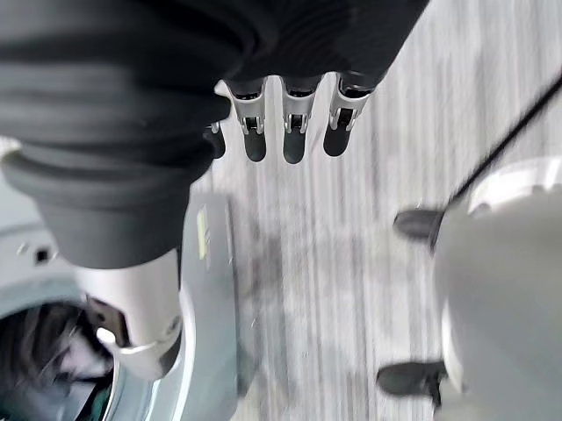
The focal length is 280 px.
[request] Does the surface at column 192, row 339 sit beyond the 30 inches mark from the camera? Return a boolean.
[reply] False
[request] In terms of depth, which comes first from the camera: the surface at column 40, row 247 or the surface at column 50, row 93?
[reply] The surface at column 50, row 93
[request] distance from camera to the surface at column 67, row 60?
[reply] 1.5 inches
